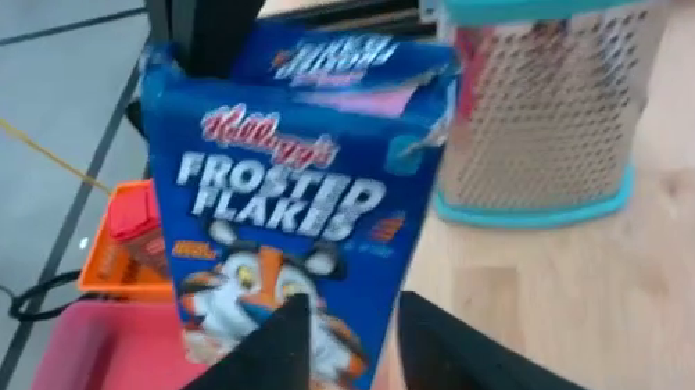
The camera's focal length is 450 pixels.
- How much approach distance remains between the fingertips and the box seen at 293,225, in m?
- Approx. 0.015 metres
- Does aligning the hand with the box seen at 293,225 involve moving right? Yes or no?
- No
